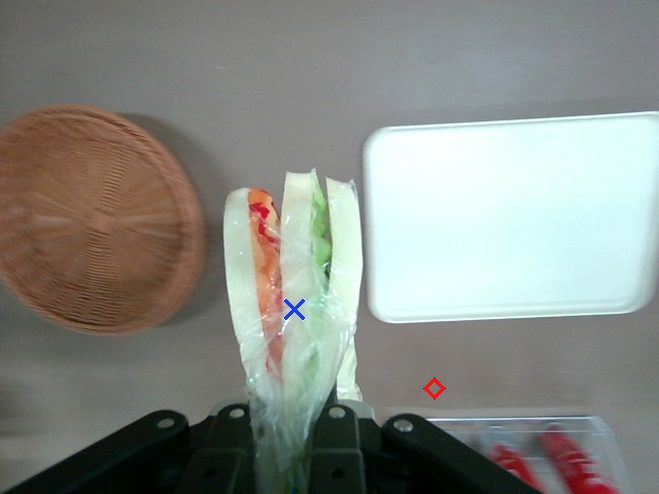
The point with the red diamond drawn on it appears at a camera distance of 59.8 centimeters.
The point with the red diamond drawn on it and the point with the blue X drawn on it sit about 52.5 centimeters from each other.
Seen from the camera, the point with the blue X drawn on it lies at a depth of 13.6 centimeters.
